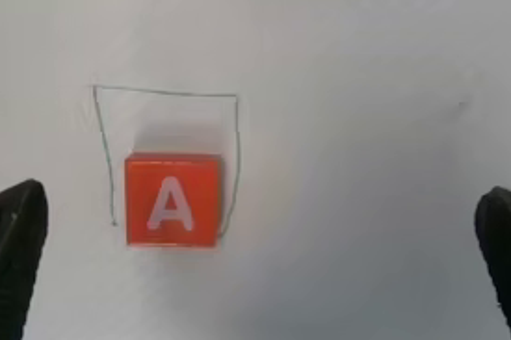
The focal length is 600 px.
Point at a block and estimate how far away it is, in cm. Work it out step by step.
Location: (173, 181)
Edge pixels: (127, 200), (220, 200)
Size in pixels = 220 - 127 = 93 px
Actual size ~ 3.0 cm
Depth = focal length * actual size / size in pixels = 600 * 3.0 / 93 = 19.4 cm
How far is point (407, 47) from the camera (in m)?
0.193
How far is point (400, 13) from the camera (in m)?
0.191
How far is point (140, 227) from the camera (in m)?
0.197
